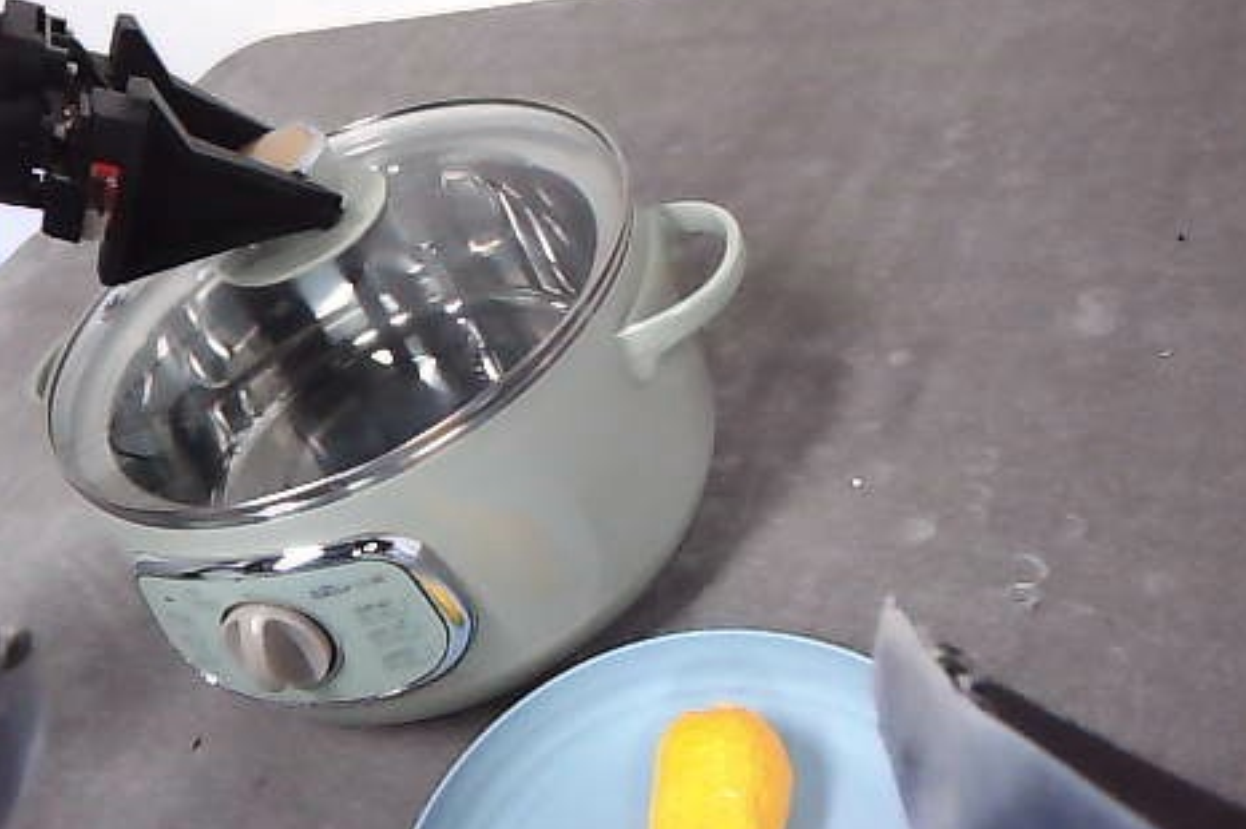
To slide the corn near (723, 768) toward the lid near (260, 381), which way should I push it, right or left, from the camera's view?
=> left
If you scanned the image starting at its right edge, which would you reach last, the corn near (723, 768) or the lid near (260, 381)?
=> the lid
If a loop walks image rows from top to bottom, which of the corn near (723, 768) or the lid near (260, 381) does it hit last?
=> the corn
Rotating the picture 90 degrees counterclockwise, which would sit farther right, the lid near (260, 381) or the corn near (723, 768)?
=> the corn
